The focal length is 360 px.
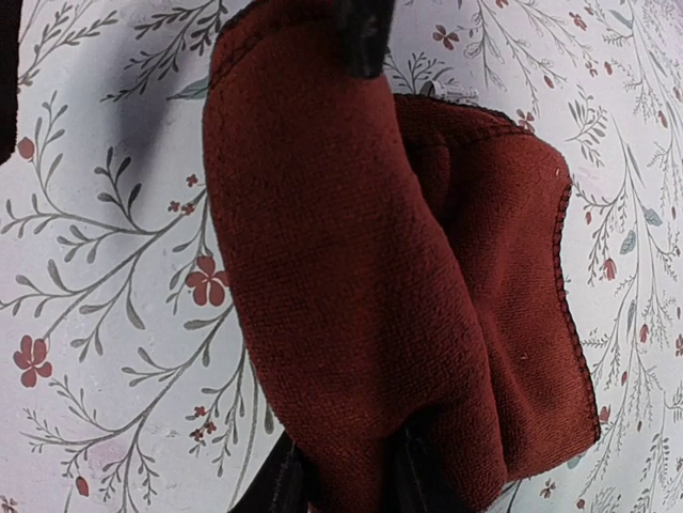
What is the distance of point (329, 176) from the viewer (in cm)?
7.0

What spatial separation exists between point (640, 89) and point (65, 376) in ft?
1.217

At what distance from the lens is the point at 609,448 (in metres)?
0.144

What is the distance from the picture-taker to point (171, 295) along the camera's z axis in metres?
0.106

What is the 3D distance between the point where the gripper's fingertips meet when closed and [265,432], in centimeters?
3.1

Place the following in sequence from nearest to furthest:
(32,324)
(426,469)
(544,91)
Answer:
(426,469) < (32,324) < (544,91)

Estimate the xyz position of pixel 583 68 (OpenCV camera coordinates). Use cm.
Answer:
(14.8, -11.4, 17.0)

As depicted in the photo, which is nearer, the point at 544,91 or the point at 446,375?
the point at 446,375

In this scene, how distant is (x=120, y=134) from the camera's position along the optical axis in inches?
4.20

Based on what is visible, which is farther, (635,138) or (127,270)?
(635,138)

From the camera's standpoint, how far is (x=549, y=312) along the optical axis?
0.416 feet

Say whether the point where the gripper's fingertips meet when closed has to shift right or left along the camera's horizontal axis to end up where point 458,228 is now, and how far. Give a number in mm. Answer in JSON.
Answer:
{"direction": "right", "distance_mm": 36}

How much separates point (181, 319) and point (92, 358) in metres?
0.036

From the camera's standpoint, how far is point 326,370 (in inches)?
2.87

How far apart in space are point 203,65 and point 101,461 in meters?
0.147

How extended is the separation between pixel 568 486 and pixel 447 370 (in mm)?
143

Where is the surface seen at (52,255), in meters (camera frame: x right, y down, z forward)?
(-0.099, 0.001, 0.097)

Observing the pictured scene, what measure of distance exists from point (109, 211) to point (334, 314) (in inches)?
3.41

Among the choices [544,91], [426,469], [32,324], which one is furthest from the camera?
[544,91]

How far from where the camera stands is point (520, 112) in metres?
0.149

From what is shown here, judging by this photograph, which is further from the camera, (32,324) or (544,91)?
(544,91)

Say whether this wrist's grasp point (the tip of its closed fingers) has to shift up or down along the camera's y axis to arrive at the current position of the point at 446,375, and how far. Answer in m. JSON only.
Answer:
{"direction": "up", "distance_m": 0.026}

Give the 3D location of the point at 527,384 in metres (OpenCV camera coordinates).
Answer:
(0.067, 0.047, 0.114)

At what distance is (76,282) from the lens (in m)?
0.098

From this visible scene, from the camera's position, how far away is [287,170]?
0.071 m

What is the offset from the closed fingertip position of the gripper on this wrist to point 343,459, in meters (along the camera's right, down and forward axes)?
(-0.001, -0.006, -0.020)

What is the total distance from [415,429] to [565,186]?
11.0cm
